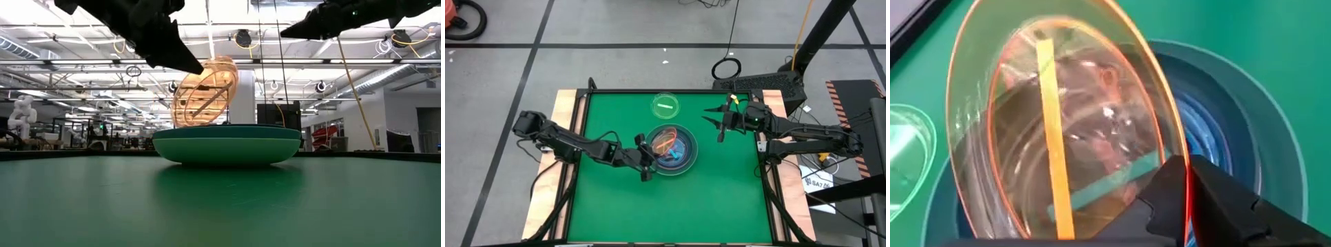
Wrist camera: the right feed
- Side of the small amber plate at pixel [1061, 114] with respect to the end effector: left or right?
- Left.
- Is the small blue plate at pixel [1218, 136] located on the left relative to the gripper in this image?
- No.
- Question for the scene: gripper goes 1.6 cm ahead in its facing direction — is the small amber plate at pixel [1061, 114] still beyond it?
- Yes.
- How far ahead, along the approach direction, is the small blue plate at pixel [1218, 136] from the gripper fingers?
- 0.103 m.
